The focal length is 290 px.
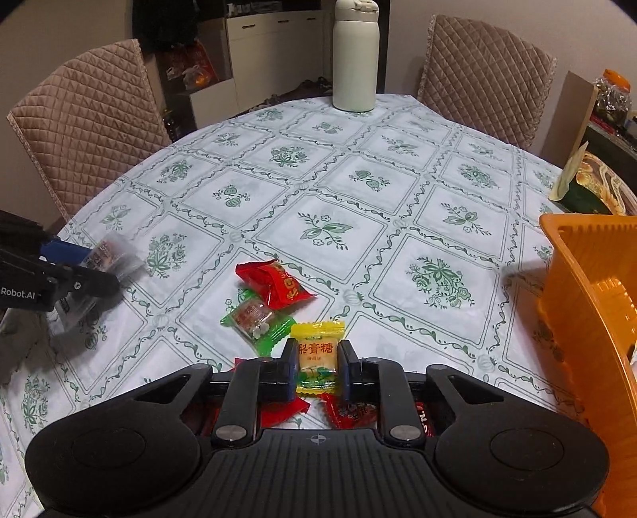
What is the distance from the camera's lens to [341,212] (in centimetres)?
25.0

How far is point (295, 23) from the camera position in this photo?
1.88 metres

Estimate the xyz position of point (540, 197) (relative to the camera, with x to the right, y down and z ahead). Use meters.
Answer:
(0.265, -0.092, 0.274)

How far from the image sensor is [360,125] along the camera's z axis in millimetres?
363

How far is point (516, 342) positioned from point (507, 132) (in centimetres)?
91.8

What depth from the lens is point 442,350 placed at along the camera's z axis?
0.555 feet

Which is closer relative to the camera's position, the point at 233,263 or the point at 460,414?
the point at 460,414

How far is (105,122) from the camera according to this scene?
596 mm

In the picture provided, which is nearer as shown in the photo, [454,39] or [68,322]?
[68,322]

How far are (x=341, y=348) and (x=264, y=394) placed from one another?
43 millimetres

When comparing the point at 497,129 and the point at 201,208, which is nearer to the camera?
the point at 201,208

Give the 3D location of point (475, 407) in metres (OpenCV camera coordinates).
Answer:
(0.039, 0.033, 0.061)

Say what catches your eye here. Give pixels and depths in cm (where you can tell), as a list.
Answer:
- red packet [275, 283]: 18.0 cm
- yellow candy packet [317, 343]: 13.9 cm
- white bottle [354, 56]: 33.7 cm
- orange basket [589, 303]
- green-wrapped candy [257, 319]: 17.1 cm

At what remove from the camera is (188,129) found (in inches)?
69.34

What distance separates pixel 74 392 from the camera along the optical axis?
14.7 cm

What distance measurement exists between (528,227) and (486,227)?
57 mm

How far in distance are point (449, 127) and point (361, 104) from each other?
0.450ft

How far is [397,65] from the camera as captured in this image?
3.303ft
